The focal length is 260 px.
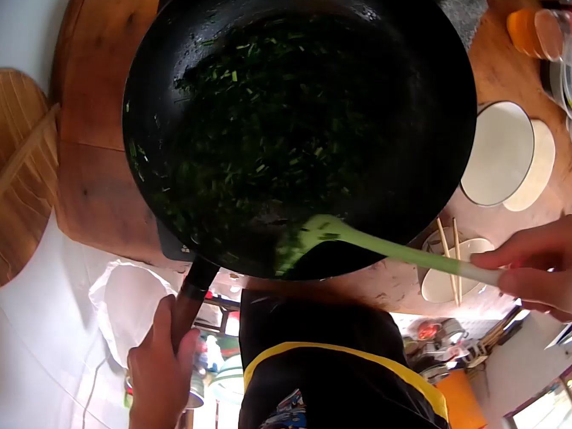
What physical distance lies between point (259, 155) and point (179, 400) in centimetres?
27.8

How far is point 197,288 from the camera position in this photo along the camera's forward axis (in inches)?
9.51

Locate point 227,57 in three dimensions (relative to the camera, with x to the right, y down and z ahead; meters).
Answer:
(-0.062, -0.155, 0.223)

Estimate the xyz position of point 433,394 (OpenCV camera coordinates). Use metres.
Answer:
(0.210, 0.265, 0.273)

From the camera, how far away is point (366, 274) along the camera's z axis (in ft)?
1.488

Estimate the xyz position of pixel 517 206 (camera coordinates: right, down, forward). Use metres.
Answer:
(0.481, -0.025, 0.391)

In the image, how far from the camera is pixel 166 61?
0.200 meters

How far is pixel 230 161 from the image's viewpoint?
262 millimetres

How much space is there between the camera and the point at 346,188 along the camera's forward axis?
30.9 centimetres

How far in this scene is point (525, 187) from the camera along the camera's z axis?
36.7 cm

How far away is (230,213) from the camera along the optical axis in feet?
0.975

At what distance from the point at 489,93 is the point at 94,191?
0.648 m

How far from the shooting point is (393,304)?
1.673ft

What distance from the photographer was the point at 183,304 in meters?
0.240
